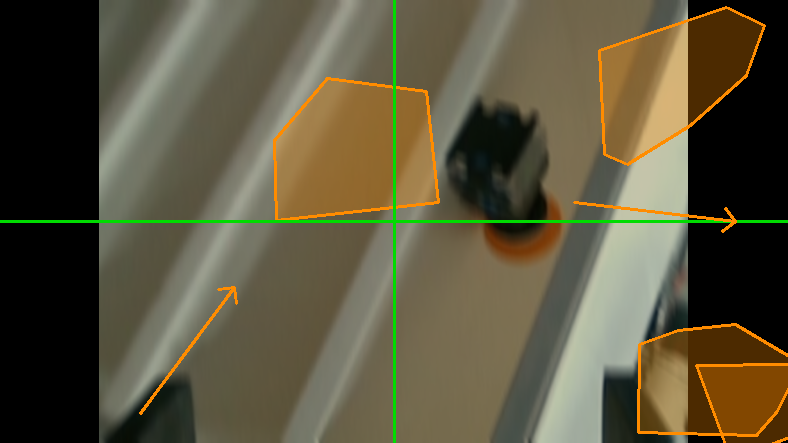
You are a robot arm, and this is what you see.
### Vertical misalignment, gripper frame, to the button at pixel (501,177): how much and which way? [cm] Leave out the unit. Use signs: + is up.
3.5

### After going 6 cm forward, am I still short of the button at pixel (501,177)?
yes

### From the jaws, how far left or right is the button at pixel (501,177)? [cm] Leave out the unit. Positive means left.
-3.1

